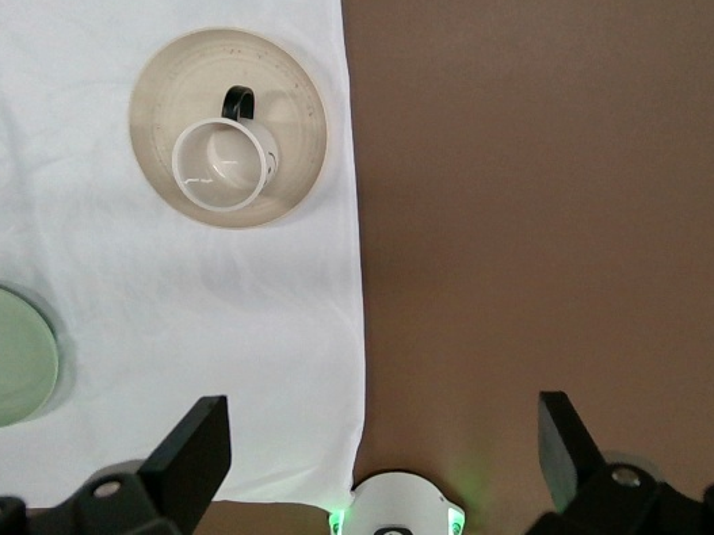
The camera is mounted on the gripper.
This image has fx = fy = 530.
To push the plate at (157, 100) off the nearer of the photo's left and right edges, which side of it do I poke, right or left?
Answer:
right
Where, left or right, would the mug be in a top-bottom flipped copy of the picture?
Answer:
left
